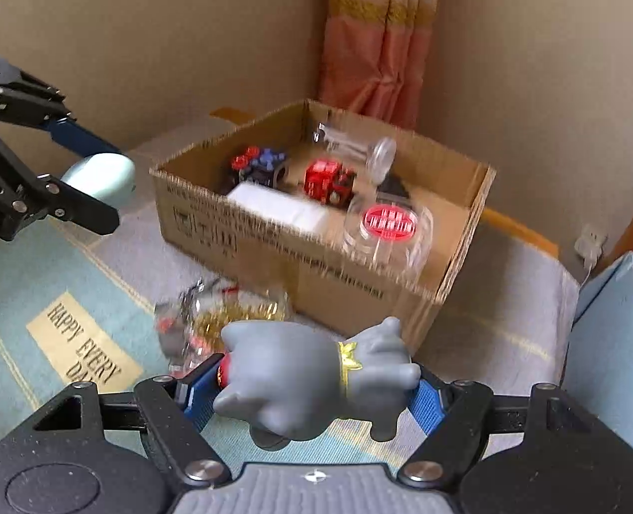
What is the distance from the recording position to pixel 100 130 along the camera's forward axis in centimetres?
46.2

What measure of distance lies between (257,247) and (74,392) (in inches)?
7.92

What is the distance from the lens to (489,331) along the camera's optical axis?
30.5cm

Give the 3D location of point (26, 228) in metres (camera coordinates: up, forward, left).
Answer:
(0.038, 0.328, 0.329)

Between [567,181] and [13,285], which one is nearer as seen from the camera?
[13,285]

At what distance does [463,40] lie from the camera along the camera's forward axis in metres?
0.848

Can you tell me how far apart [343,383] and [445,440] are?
5.7cm

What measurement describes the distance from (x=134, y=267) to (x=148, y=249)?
2.6cm

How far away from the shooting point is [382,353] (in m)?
0.123

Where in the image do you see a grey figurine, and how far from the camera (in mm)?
(313,379), 112 mm

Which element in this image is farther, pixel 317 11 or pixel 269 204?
pixel 317 11

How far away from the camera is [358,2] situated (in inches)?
25.27

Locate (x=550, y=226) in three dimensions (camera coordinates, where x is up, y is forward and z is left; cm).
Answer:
(10.5, 98.7, -72.3)

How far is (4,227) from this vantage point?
0.368ft

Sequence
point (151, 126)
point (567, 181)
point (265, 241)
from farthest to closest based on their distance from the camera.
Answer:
point (567, 181) > point (151, 126) > point (265, 241)

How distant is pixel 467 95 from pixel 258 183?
0.850 meters

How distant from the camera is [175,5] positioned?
44.9cm

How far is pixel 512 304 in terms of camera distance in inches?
13.07

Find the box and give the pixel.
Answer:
(308, 254)
